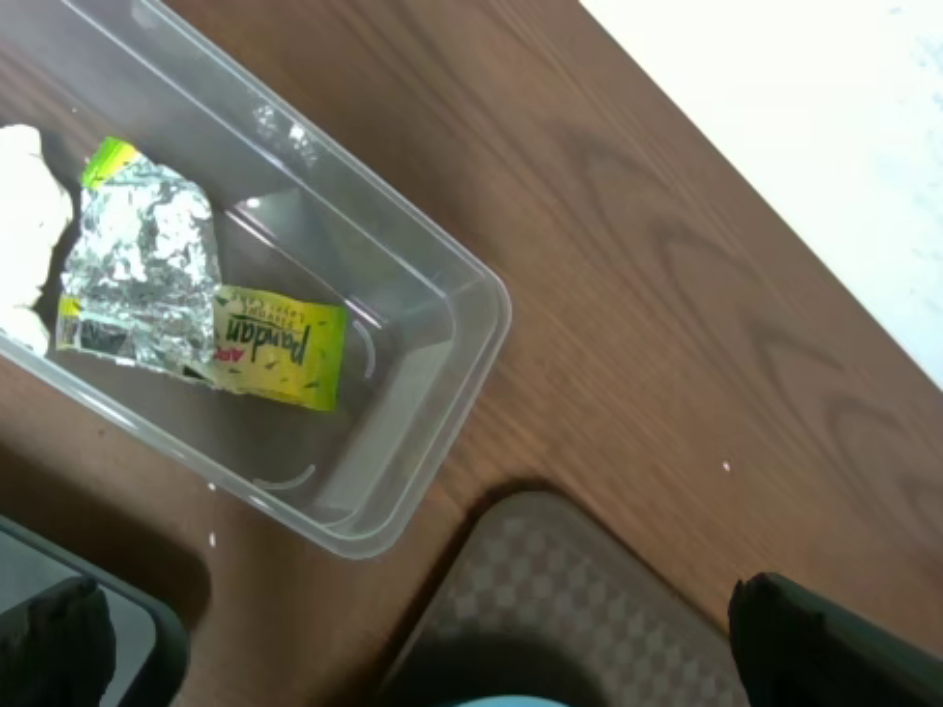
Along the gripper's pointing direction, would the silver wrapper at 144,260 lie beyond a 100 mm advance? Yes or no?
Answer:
yes
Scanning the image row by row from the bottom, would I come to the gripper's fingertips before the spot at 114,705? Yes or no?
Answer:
no
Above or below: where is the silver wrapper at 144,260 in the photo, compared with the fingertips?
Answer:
above
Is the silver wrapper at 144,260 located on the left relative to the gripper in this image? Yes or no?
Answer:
yes
